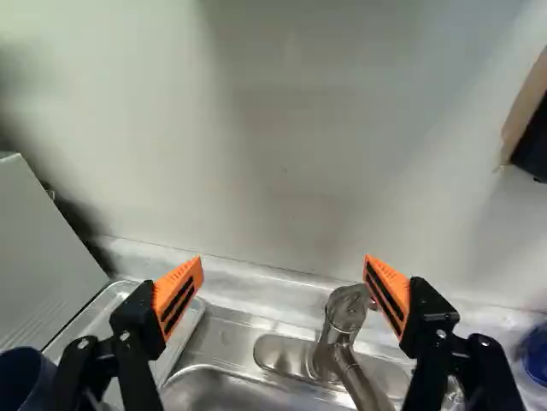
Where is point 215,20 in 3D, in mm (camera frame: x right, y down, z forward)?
(-65, -195, 202)

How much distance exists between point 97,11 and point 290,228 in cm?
35.7

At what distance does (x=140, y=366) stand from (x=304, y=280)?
0.317m

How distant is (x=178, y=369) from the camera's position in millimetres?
346

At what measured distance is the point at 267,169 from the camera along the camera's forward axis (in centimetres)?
28.6

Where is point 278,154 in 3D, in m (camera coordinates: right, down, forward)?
(-0.003, -0.077, 0.269)

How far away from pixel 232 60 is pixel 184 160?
15.5 cm

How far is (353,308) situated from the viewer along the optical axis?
0.234 m

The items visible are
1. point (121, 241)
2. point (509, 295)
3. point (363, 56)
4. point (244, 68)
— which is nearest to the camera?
point (363, 56)

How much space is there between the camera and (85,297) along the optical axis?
399mm

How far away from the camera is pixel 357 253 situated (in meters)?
0.337

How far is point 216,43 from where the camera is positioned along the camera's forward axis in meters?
0.214

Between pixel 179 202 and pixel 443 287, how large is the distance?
47.4 centimetres

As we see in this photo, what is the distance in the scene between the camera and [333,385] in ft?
1.046

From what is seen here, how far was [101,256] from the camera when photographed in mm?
471

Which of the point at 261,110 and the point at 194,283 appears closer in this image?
the point at 194,283

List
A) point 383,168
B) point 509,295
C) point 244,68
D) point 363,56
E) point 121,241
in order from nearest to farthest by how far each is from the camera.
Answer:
point 363,56 → point 244,68 → point 383,168 → point 509,295 → point 121,241

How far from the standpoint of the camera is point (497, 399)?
0.074 m

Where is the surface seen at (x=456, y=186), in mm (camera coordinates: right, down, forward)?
(212, -32, 242)

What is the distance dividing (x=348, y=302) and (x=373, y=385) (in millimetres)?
76

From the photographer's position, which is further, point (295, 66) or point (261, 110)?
point (261, 110)

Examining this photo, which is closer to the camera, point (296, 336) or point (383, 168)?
point (383, 168)

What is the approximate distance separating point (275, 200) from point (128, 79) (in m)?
0.246
